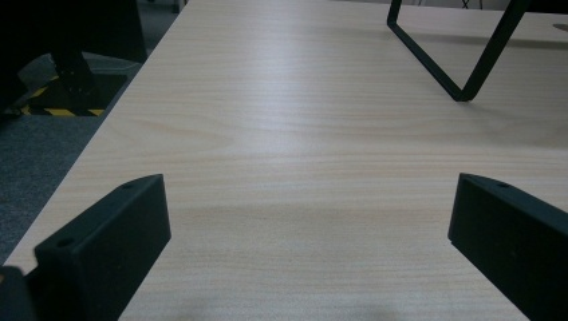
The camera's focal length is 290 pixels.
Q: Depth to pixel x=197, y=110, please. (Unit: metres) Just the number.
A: 0.252
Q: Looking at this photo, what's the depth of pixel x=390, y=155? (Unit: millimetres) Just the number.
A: 226
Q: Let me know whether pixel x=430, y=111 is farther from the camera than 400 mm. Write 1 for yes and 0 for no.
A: 0
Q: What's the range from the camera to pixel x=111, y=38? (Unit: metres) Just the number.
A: 1.145
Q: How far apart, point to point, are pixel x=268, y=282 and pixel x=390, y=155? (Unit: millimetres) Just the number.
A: 137
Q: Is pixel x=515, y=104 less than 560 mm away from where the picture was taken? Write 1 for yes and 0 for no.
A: 1
